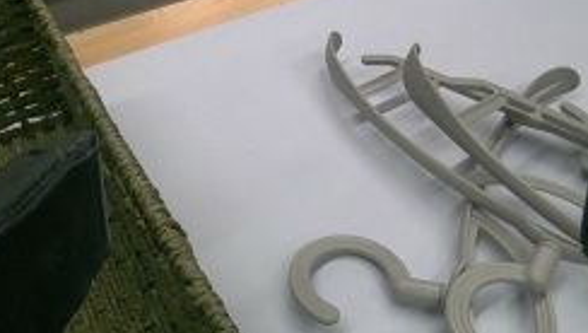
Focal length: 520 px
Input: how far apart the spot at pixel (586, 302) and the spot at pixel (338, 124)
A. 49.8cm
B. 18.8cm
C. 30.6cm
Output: B.
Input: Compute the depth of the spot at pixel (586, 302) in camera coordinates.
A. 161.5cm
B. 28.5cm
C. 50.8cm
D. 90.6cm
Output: B.
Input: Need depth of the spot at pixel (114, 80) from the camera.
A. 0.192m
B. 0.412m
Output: B.
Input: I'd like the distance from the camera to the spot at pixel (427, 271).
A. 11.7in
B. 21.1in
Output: A.
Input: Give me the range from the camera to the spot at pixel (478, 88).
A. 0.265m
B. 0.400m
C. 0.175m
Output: B.
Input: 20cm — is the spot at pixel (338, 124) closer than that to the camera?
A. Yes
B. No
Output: B.
